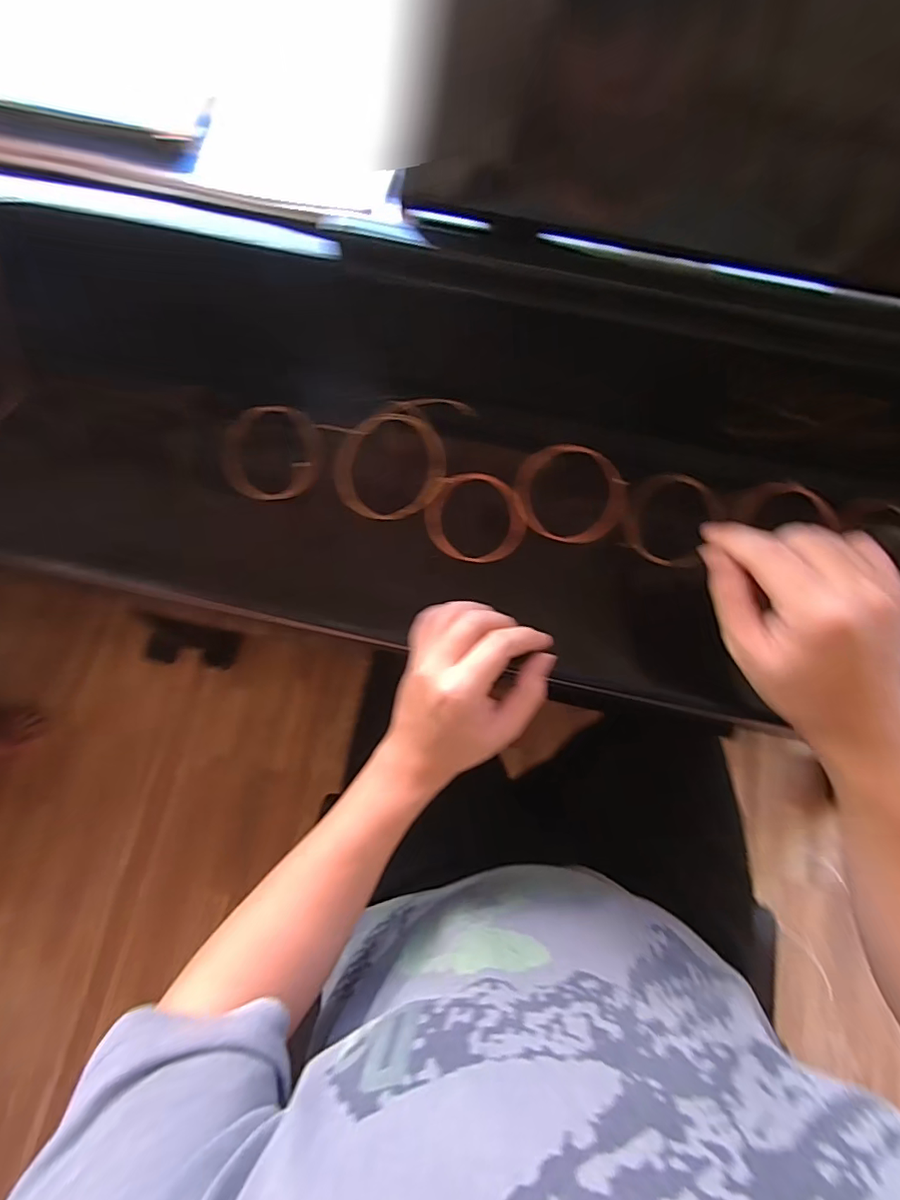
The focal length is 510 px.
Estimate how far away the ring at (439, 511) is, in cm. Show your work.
Edges: (424, 520), (526, 520)
Actual size ≈ 7.3 cm
Size in the image = 526 − 424 = 102 px
Distance = focal length × actual size / size in the image = 510 × 7.3 / 102 = 36.5 cm
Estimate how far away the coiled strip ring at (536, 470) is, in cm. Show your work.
Edges: (514, 489), (626, 489)
Actual size ≈ 8.2 cm
Size in the image = 626 − 514 = 112 px
Distance = focal length × actual size / size in the image = 510 × 8.2 / 112 = 37.3 cm
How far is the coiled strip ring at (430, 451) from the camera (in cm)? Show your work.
Edges: (332, 467), (446, 467)
Actual size ≈ 8.2 cm
Size in the image = 446 − 332 = 114 px
Distance = focal length × actual size / size in the image = 510 × 8.2 / 114 = 36.7 cm
